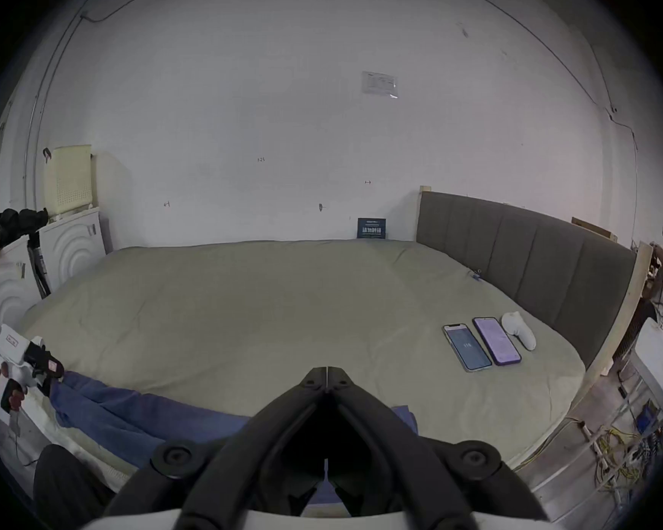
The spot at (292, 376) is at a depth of 13.4 in.
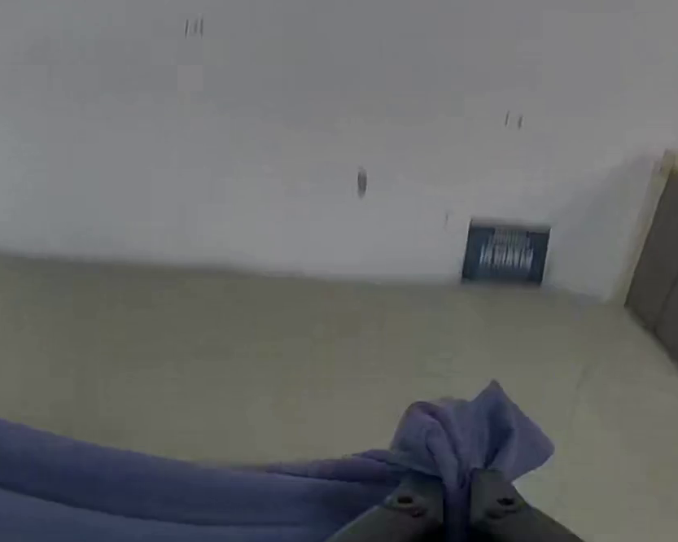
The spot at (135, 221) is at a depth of 39.0 in.
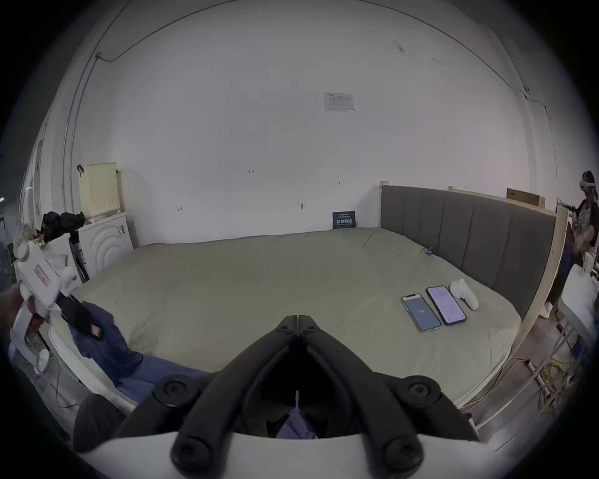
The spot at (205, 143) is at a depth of 42.7 in.
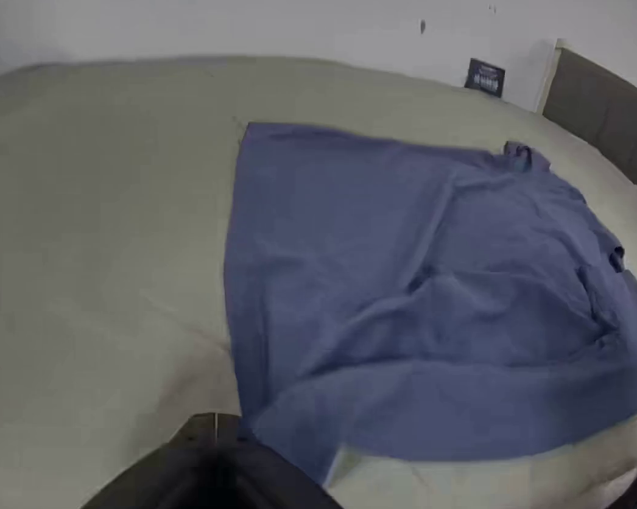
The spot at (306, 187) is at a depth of 15.1 in.
